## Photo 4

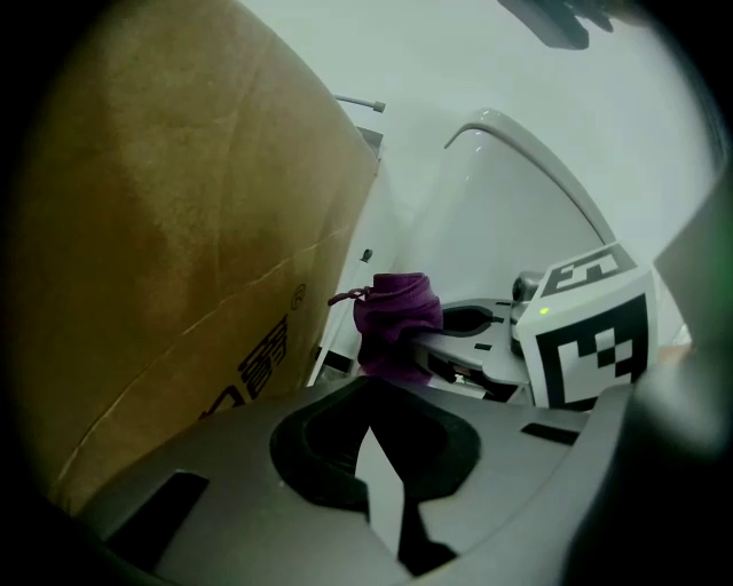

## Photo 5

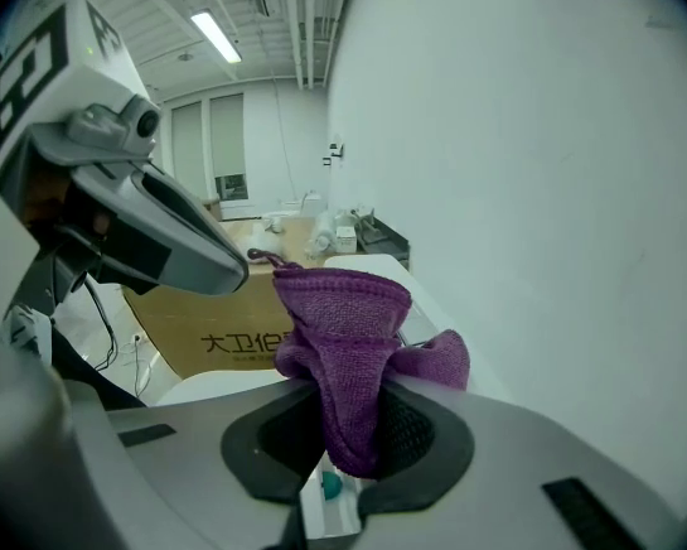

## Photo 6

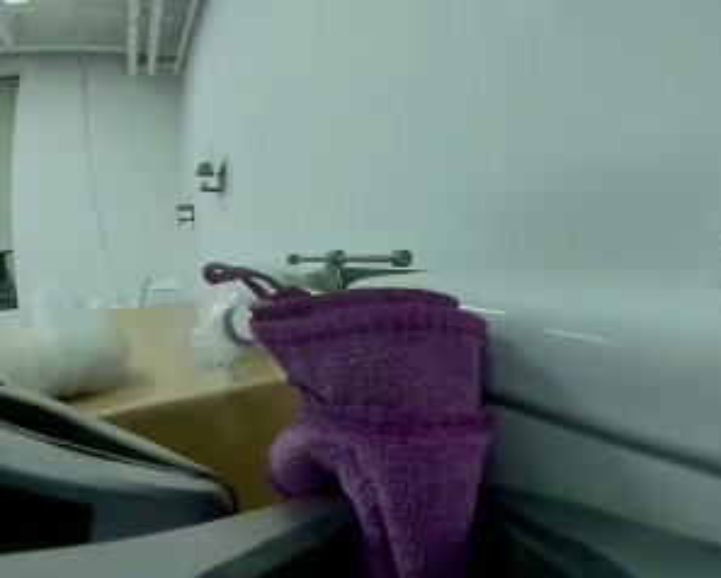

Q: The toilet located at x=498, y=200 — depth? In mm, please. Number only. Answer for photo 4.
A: 127
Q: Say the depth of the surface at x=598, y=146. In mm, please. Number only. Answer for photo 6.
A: 245
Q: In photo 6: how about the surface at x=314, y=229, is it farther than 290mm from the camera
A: yes
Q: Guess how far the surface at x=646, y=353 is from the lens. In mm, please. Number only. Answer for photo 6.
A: 56
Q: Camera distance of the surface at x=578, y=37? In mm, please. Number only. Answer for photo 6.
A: 242
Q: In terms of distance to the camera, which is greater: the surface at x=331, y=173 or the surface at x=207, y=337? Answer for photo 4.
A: surface at x=331, y=173
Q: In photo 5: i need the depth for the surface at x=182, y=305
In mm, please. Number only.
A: 426
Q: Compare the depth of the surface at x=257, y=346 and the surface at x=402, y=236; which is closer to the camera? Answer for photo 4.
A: surface at x=257, y=346
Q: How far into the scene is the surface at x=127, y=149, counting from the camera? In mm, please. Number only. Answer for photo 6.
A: 3054
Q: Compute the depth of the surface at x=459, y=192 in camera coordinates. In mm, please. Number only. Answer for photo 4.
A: 137
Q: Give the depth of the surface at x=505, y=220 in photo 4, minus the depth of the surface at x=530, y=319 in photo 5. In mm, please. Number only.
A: -29
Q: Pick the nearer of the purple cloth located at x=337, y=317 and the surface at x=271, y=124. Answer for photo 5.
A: purple cloth located at x=337, y=317
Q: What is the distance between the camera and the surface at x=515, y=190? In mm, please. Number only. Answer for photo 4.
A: 118
